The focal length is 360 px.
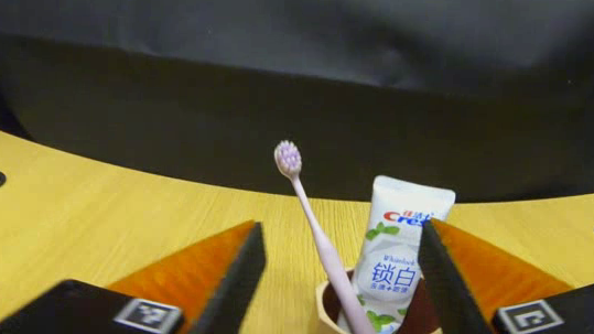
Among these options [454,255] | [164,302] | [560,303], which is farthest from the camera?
[454,255]

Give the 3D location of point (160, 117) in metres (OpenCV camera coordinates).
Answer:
(-0.182, -0.065, 0.440)

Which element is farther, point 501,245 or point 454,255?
point 501,245

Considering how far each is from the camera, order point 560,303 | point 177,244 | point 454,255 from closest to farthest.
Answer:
point 560,303 → point 454,255 → point 177,244

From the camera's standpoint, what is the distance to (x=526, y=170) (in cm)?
46.8

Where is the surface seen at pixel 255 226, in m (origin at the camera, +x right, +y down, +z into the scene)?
(-0.019, 0.030, 0.153)

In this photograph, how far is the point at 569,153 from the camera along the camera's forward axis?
45.3 centimetres

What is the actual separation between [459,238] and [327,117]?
0.319 metres

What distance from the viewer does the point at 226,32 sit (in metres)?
0.386

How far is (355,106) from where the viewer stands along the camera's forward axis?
420mm

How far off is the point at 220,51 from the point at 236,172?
18.2 centimetres

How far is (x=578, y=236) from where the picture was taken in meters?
0.379

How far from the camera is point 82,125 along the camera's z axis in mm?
452

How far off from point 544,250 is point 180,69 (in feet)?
1.719

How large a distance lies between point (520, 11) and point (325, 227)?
15.83 inches

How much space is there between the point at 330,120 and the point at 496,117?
22.9 cm

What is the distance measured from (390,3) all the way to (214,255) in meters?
0.370

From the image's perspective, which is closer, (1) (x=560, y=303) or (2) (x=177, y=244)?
(1) (x=560, y=303)

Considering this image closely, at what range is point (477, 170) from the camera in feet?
1.534

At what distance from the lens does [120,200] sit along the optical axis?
0.402m

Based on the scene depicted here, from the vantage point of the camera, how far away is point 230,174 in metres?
0.477

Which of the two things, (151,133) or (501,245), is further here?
(151,133)

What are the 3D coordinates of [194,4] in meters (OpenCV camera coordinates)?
(-0.132, -0.212, 0.373)
